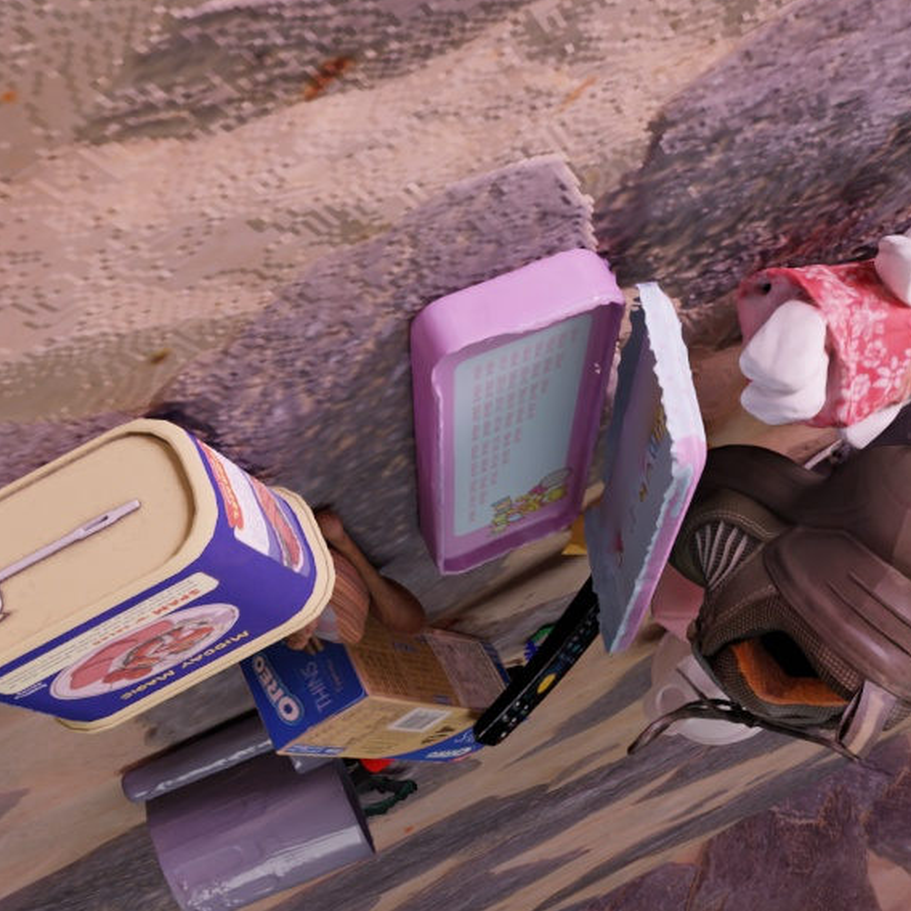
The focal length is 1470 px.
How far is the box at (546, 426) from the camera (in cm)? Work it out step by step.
Edge pixels: (606, 268), (606, 649)
True size ≈ 14.8 cm
Apparent size = 649 − 268 = 381 px
Depth = focal length × true size ÷ apparent size = 1470 × 14.8 ÷ 381 = 57.1 cm
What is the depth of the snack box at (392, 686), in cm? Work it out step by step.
Edge pixels: (242, 673), (510, 681)
True size ≈ 13.9 cm
Apparent size = √((510 − 242)² + (681 − 673)²) = 268 px
Depth = focal length × true size ÷ apparent size = 1470 × 13.9 ÷ 268 = 76.2 cm
